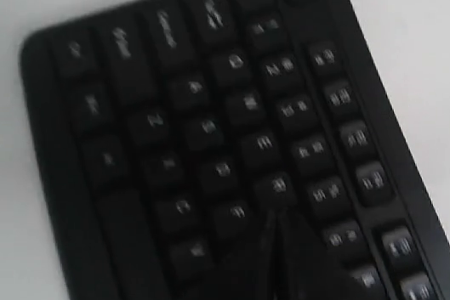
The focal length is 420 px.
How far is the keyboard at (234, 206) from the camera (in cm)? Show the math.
Real size ≈ 14.5 cm
Endpoints: (61, 259), (409, 154)
Size in pixels = √((409 - 61)² + (259 - 154)²) = 363 px
Depth = focal length · real size / size in pixels = 420 · 14.5 / 363 = 16.8 cm
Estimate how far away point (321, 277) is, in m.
0.078
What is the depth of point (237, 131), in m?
0.170
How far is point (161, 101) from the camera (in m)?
0.172
